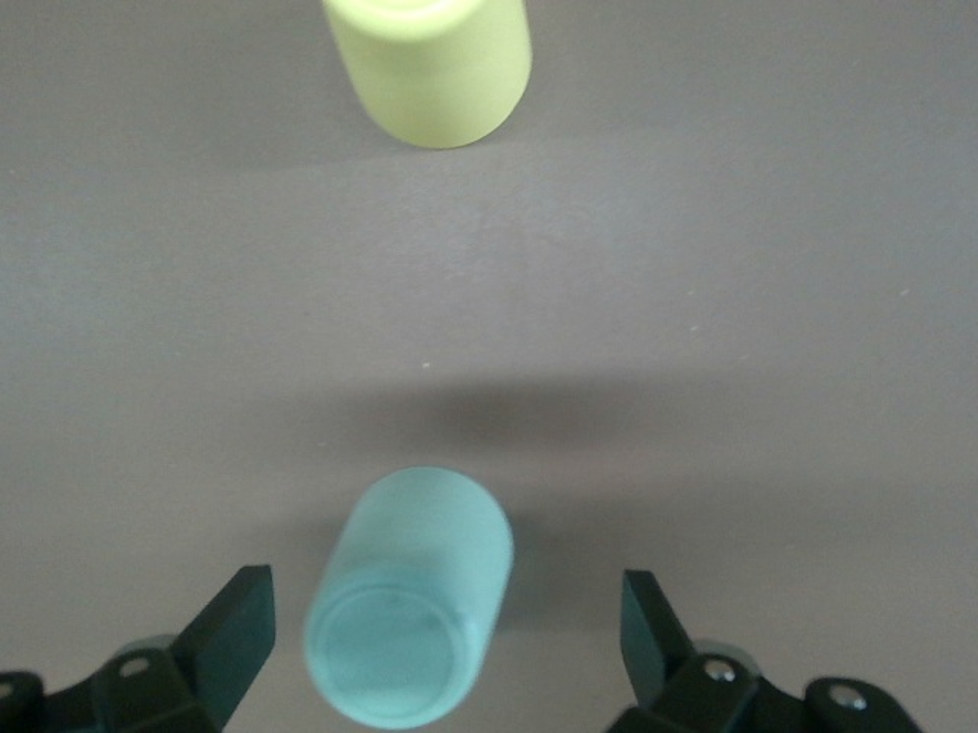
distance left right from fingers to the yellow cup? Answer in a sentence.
The left/right displacement of the yellow cup relative to the tool tip is 0.7 cm left.
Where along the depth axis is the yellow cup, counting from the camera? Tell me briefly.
The camera depth at the yellow cup is 18.5 cm.
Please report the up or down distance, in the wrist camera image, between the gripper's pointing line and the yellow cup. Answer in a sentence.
The vertical component of the yellow cup's offset from the gripper axis, in the wrist image, is 15.1 cm up.
